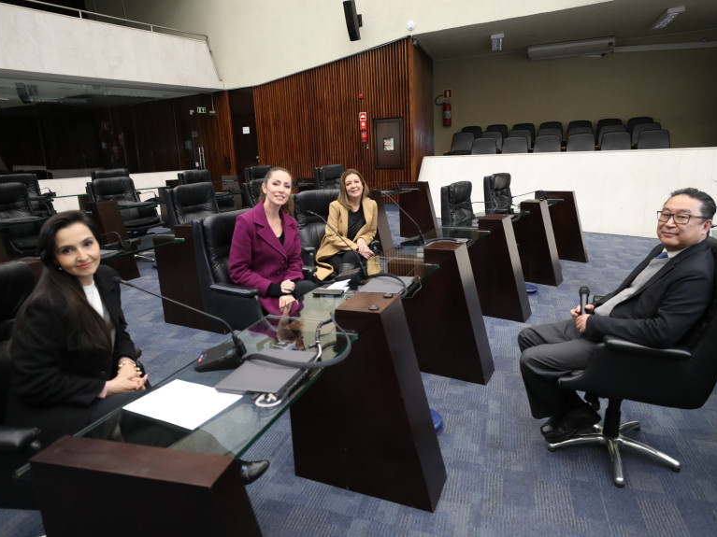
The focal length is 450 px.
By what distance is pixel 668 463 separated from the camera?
1824 mm

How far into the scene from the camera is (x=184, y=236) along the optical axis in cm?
331

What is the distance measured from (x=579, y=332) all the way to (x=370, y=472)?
116 centimetres

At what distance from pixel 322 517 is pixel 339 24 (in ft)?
29.3

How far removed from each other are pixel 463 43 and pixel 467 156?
2711 mm

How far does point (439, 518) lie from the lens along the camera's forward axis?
1.62m

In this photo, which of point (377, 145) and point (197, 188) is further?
point (377, 145)

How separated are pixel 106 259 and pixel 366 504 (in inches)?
85.7

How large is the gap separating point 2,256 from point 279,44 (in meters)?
7.18

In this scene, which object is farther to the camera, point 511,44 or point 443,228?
point 511,44

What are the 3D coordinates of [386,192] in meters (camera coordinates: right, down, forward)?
(0.35, -0.95, 5.60)

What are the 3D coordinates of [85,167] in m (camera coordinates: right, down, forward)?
(-5.80, -2.14, 9.52)

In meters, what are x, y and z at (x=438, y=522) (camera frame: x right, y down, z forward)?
(0.29, 0.91, 1.61)

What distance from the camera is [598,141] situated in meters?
8.50

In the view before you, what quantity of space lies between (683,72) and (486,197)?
706cm

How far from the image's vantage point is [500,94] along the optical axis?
10041mm

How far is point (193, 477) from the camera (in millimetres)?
825

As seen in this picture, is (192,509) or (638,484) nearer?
(192,509)

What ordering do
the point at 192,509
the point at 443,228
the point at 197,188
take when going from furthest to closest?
1. the point at 197,188
2. the point at 443,228
3. the point at 192,509

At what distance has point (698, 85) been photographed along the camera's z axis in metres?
8.63

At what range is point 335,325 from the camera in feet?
4.97

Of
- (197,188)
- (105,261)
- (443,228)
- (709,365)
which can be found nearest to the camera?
(709,365)

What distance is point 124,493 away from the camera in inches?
34.0
